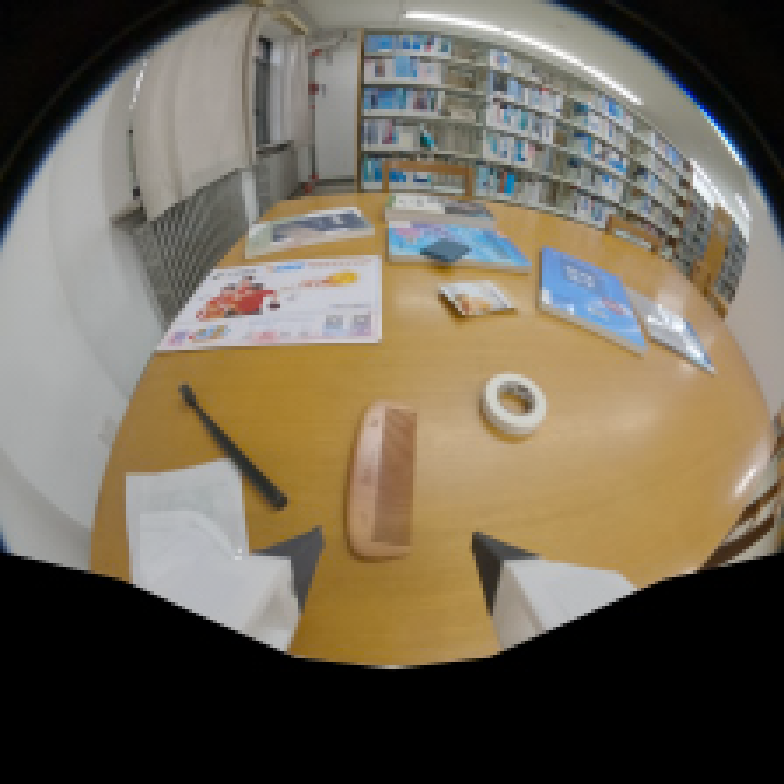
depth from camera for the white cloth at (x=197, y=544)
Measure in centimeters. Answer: 18.5 centimeters.
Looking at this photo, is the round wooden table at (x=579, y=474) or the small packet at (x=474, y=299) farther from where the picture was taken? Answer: The small packet.
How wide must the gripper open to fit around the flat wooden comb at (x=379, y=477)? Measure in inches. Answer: 1.8 inches.
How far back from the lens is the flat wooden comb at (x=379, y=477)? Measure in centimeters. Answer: 23.6 centimeters.
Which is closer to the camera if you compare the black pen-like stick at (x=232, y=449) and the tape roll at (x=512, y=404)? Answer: The black pen-like stick.
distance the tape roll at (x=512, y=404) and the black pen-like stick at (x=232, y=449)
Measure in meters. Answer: 0.269 meters.
